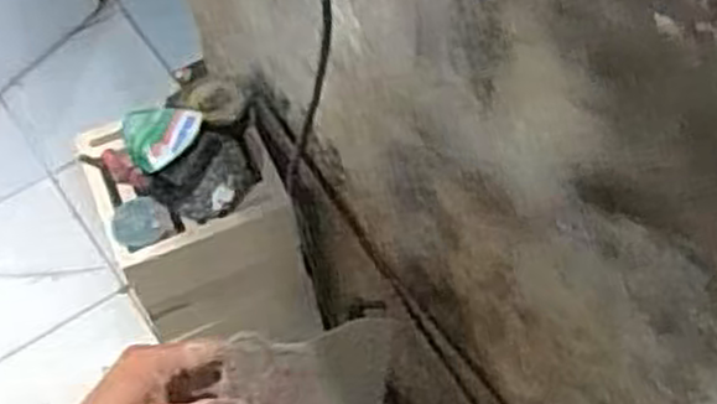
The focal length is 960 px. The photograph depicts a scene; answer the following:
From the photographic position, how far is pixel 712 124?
470 mm

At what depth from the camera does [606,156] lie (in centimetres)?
57.2

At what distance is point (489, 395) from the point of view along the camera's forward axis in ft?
3.431

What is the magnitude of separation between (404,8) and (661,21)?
10.83 inches

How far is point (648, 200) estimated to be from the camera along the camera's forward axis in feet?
1.828

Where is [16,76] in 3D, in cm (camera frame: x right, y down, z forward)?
(-70.3, -26.1, 207.1)

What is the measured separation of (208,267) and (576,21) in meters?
0.699

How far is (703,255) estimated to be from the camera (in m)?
0.534

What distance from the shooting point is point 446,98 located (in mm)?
731

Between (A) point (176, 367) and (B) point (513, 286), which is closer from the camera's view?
(A) point (176, 367)

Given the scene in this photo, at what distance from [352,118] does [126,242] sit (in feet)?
1.098

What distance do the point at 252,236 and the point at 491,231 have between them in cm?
40.1

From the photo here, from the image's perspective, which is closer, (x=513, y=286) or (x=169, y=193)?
(x=513, y=286)

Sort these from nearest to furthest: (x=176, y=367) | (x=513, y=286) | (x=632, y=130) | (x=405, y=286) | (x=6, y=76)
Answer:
(x=632, y=130), (x=176, y=367), (x=513, y=286), (x=405, y=286), (x=6, y=76)

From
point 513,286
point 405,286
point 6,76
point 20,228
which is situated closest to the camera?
point 513,286

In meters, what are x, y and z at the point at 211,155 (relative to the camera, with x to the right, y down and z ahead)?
(-0.171, -0.054, 1.146)

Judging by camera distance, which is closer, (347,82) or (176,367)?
(176,367)

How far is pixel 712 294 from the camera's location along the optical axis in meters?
0.545

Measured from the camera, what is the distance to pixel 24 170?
1957 mm

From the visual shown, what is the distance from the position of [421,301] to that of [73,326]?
35.16 inches

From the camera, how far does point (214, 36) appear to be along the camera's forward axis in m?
1.247

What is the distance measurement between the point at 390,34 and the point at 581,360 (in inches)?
12.09

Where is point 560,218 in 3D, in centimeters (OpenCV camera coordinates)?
(14.3, 1.2, 66.8)
